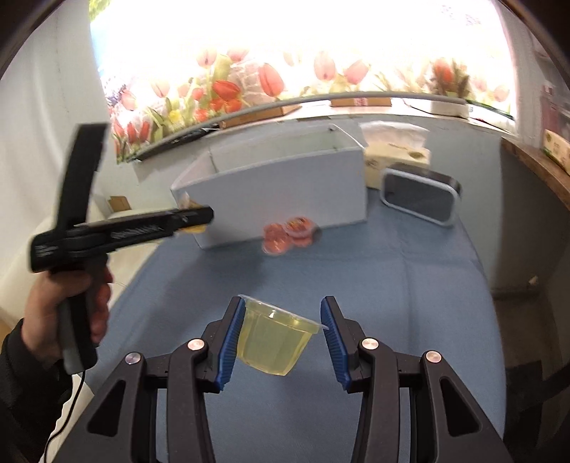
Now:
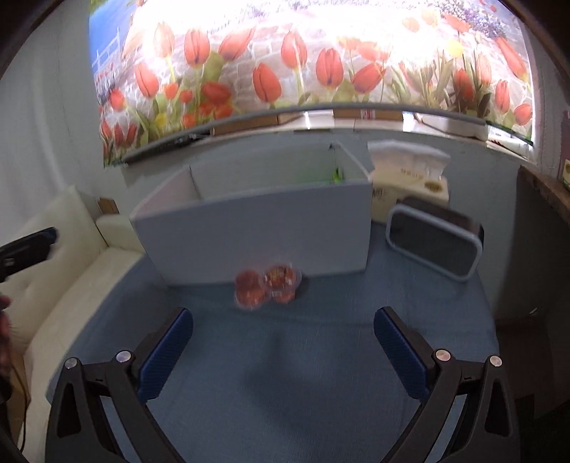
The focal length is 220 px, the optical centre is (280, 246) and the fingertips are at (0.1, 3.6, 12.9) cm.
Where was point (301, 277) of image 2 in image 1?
[315, 226]
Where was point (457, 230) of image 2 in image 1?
[435, 183]
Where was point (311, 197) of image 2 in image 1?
[318, 162]
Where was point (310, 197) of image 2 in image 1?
[317, 161]
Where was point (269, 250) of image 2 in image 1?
[288, 206]
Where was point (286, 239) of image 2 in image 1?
[301, 195]
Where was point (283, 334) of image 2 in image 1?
[307, 269]
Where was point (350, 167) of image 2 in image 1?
[347, 143]
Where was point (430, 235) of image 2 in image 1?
[415, 190]
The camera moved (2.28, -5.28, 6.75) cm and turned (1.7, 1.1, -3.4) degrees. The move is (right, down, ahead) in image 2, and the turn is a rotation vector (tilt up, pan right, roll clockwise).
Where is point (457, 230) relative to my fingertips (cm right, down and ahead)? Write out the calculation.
Match in image 1: (435, 183)
Lens distortion: too large to triangulate
Depth: about 19.1 cm
Right of the camera: about 20.3 cm
Down from the camera: about -1.8 cm
From the fingertips = (right, down, depth) - fingertips = (20.3, -1.8, 19.1) - (0.1, 3.6, 12.9) = (20.2, -5.4, 6.2) cm
Between the fingers? no
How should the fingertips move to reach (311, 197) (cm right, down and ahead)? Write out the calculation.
Match in image 1: (318, 162)
Lens distortion: too large to triangulate
Depth: about 20.7 cm
Right of the camera = (x - centre x) * depth / focal length = (311 - 280) * 20.7 / 220 = 2.9 cm
Down from the camera = (y - centre y) * depth / focal length = (197 - 246) * 20.7 / 220 = -4.6 cm
From the fingertips = (right, down, depth) - fingertips = (2.9, -4.6, 20.7) - (0.1, 3.6, 12.9) = (2.8, -8.2, 7.8) cm
Between the fingers? no
